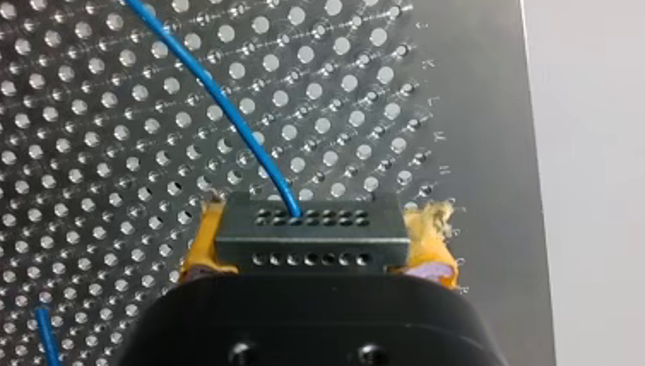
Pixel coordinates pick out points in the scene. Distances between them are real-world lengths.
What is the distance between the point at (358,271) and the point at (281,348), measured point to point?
about 4.7 cm

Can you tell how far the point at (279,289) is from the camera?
about 8.4 cm

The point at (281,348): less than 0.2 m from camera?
yes

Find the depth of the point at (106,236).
about 33.6 cm

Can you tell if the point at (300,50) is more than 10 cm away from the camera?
yes

